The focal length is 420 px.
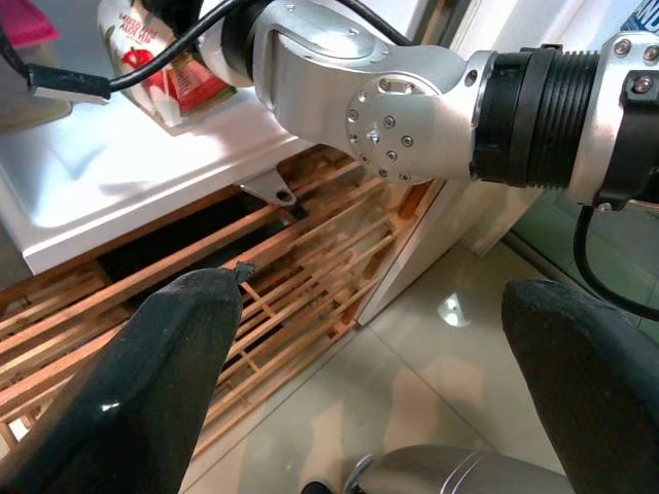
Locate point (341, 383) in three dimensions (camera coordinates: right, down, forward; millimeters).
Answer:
(17, 288, 879)

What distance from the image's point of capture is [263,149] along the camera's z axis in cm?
33.7

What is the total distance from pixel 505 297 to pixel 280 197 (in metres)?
0.28

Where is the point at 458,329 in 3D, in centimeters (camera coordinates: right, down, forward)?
(30.5, 20.1, 101.1)

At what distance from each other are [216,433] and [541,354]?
0.81m

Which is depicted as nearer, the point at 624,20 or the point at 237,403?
the point at 624,20

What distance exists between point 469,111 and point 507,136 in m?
0.02

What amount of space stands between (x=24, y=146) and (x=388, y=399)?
31.31 inches

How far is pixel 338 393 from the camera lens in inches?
34.21

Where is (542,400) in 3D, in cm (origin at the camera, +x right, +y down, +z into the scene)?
(4.3, 3.1, 8.4)

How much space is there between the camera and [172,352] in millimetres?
64

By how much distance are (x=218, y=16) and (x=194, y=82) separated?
0.07 m

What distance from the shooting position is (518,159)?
161 millimetres

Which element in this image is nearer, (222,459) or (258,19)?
(258,19)

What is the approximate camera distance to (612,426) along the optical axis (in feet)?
0.21

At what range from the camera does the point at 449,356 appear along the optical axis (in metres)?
0.97

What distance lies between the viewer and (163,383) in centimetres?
6.1

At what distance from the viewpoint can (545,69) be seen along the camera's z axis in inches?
5.87

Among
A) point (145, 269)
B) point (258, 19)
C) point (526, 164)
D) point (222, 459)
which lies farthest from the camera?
point (222, 459)

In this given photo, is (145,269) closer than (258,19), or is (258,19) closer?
(258,19)

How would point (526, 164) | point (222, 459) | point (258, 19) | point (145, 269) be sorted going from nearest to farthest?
point (526, 164)
point (258, 19)
point (145, 269)
point (222, 459)

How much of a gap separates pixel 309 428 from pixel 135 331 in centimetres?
83.3

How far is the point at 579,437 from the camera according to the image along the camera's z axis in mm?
73
